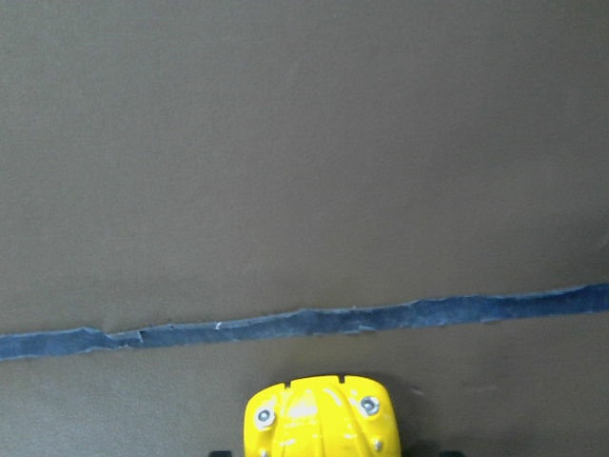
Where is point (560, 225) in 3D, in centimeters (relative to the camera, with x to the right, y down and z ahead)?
(8.0, -0.2, 13.8)

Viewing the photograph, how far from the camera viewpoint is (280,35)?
12.7 cm

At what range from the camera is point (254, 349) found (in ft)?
0.49

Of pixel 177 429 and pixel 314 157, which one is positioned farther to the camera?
pixel 177 429

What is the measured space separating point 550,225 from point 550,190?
0.01 meters

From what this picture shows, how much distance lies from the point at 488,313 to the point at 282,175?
0.08 metres

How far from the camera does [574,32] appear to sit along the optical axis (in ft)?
0.41

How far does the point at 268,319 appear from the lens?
0.15 meters

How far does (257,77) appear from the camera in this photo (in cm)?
13.0

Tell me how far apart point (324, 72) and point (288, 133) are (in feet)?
0.07

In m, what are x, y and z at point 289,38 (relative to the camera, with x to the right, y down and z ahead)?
(-0.004, -0.055, 0.127)

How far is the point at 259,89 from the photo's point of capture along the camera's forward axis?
0.13 m

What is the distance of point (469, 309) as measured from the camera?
144mm

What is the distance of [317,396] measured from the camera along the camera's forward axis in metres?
0.13

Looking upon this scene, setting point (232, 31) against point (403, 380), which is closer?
point (232, 31)

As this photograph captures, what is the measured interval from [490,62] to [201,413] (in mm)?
146

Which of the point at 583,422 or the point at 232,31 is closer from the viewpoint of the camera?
the point at 232,31

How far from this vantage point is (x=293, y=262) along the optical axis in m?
0.14

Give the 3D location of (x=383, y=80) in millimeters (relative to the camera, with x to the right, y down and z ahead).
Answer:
(23, -44, 129)

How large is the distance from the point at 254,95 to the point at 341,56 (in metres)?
0.03

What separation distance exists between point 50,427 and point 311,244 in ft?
0.38
